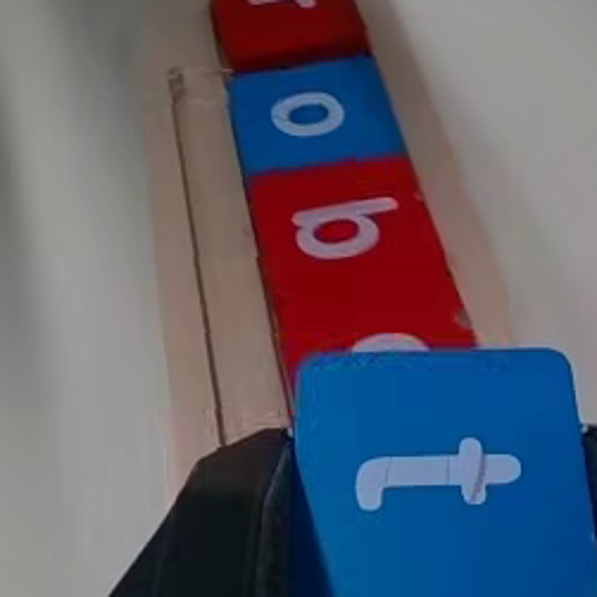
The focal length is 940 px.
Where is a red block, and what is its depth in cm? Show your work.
Location: (296, 15)
Edge pixels: (216, 28), (355, 6)
Apparent size = sqrt((355 - 216)^2 + (28 - 6)^2) = 141 px
Real size: about 2.8 cm
Depth = focal length * real size / apparent size = 940 * 2.8 / 141 = 18.7 cm
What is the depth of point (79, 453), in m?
0.154
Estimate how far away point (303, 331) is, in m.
0.137
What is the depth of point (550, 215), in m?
0.178
